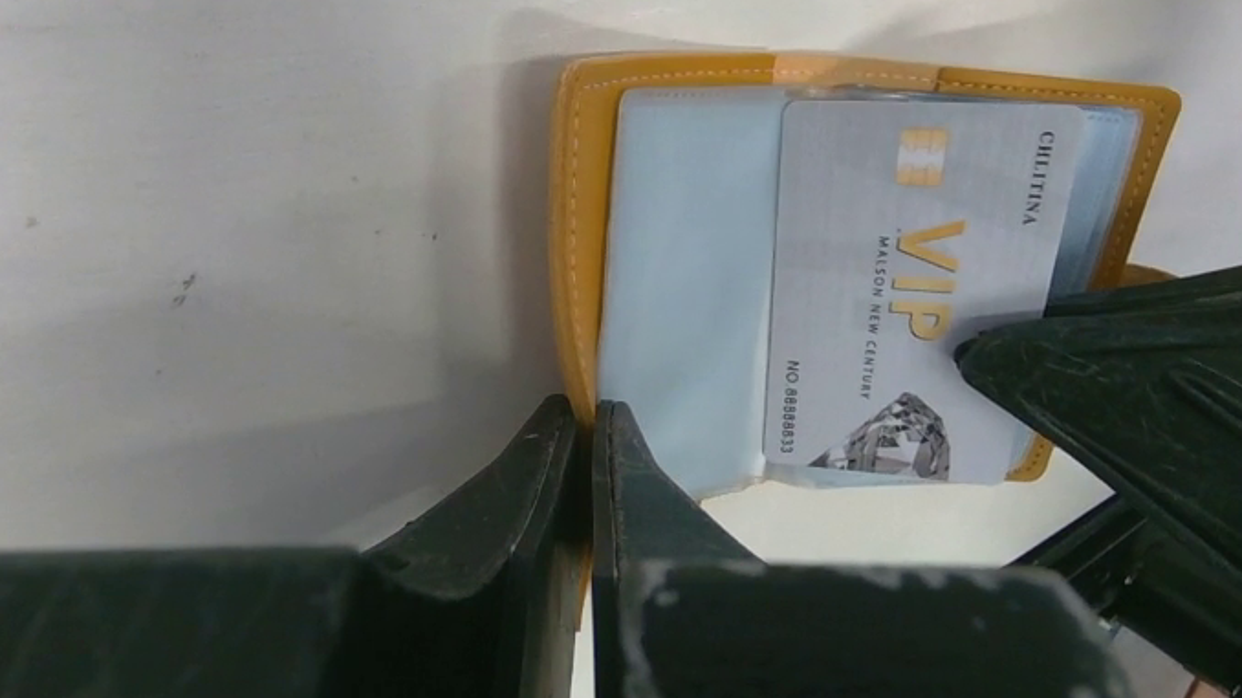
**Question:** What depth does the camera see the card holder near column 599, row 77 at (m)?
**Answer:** 0.127m

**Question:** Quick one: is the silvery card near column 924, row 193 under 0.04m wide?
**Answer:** No

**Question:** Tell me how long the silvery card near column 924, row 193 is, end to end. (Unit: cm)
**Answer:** 8.0cm

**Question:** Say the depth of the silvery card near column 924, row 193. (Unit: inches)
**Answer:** 6.0in

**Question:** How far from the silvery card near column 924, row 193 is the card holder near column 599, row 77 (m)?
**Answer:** 0.069m

